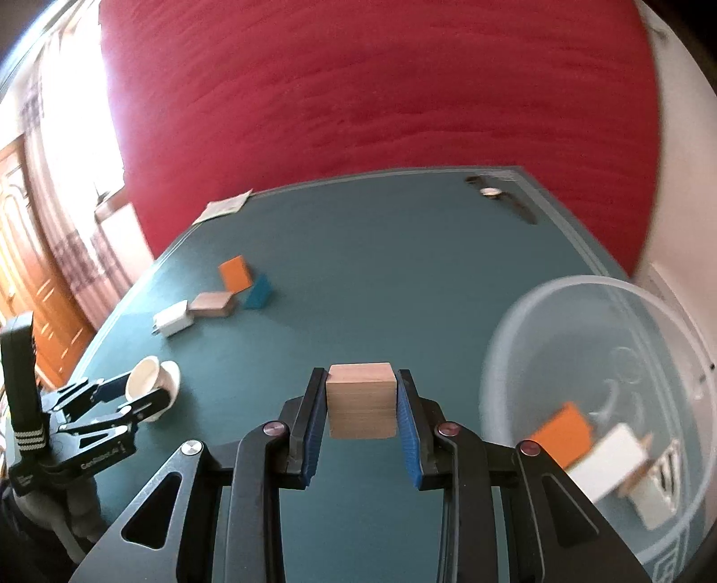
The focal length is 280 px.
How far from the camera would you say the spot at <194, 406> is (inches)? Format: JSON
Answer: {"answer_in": 7.8}
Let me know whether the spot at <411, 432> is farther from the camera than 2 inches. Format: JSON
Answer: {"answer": true}
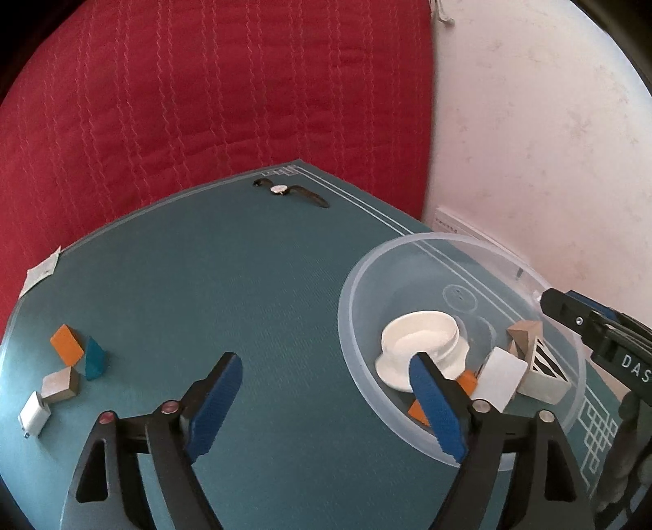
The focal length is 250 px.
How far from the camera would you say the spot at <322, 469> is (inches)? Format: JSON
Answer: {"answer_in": 4.7}
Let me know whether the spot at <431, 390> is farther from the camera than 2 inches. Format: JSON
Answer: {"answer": true}
